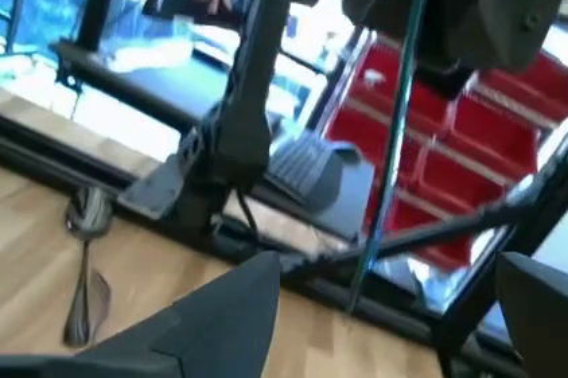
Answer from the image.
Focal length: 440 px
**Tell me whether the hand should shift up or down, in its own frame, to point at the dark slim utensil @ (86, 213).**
Down

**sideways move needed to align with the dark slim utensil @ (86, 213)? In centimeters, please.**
Left: 27.9 cm

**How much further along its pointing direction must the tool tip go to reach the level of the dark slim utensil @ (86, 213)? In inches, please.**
Approx. 13.0 in

